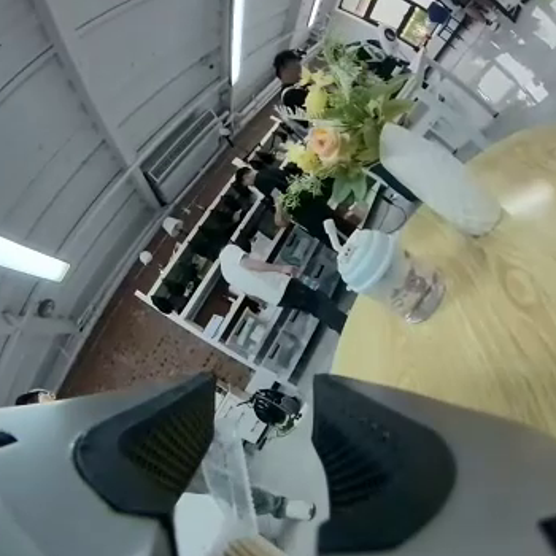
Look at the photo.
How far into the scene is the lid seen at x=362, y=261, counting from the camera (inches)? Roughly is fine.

12 inches.

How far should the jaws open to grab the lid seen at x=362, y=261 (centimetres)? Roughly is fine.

6 centimetres.

